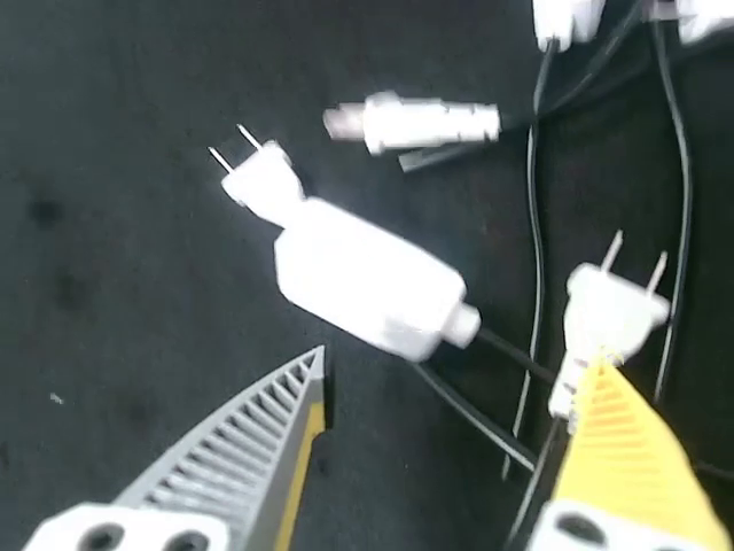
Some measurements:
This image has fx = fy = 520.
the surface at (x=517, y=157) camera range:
6.6 inches
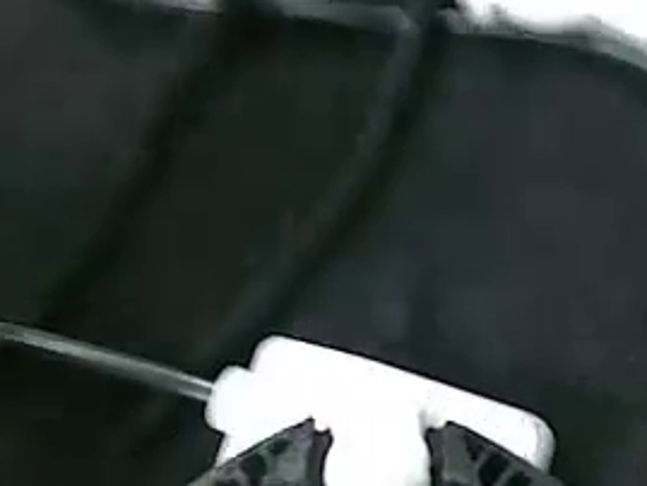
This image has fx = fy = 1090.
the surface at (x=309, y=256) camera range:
7.8 inches
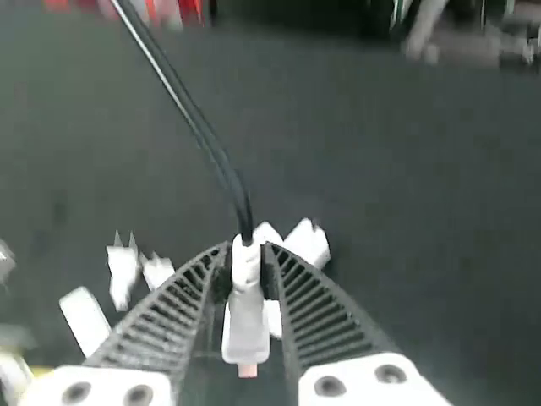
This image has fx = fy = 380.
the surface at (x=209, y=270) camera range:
4.5 inches
